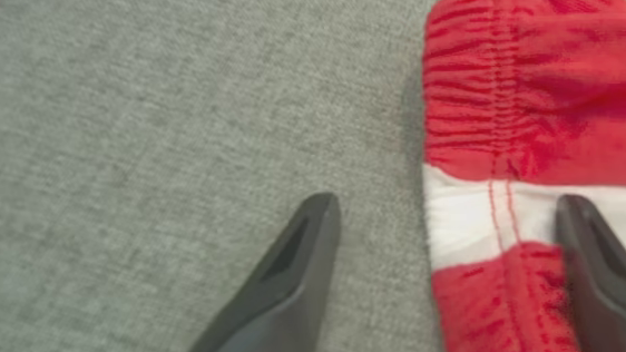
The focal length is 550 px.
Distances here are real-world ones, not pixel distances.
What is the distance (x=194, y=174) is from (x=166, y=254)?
0.052 ft

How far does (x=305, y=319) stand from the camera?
8.3 cm

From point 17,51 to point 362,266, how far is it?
7.8 centimetres

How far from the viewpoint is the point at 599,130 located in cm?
11.1

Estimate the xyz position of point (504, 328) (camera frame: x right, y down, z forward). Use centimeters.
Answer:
(3.1, 2.5, 8.5)

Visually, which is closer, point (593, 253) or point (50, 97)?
point (593, 253)

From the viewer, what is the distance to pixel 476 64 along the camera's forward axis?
0.377ft

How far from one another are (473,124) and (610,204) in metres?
0.033

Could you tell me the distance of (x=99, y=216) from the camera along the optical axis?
0.320 ft

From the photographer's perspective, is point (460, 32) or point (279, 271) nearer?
point (279, 271)

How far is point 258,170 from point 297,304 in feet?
0.101

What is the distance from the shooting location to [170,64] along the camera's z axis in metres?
0.117

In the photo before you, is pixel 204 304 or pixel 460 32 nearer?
pixel 204 304

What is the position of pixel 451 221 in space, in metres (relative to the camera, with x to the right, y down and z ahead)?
(0.026, 0.008, 0.099)

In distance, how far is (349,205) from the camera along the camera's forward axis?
10.1cm

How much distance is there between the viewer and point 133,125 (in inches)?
4.26

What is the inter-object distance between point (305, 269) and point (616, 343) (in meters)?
0.048

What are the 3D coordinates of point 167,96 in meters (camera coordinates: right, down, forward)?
(-0.027, -0.015, 0.113)

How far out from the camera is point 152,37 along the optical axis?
0.121 metres

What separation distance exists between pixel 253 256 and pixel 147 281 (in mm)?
16

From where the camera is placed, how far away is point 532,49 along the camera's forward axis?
4.46 inches
